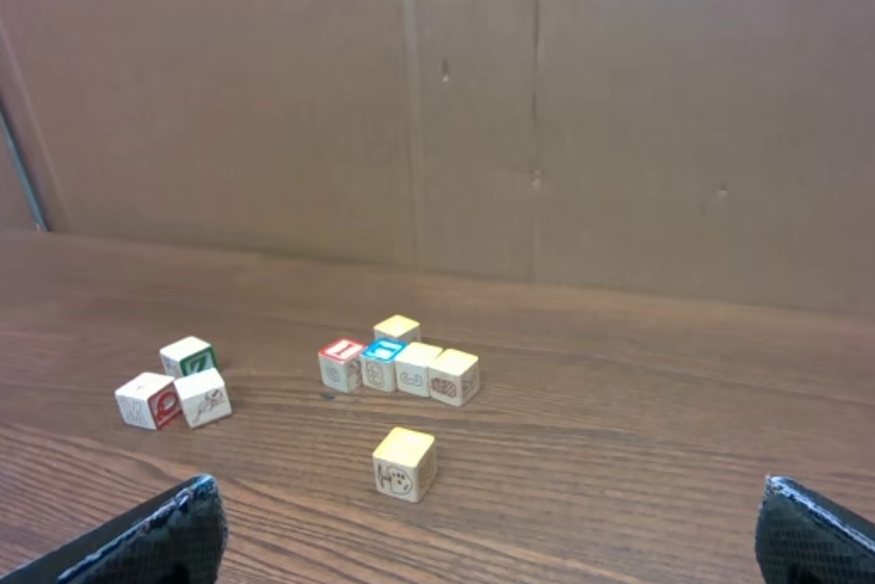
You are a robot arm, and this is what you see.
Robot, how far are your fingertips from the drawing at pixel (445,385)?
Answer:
approximately 33.8 cm
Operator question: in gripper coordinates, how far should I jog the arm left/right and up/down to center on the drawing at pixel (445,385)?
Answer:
left: 3.5 cm, down: 16.5 cm
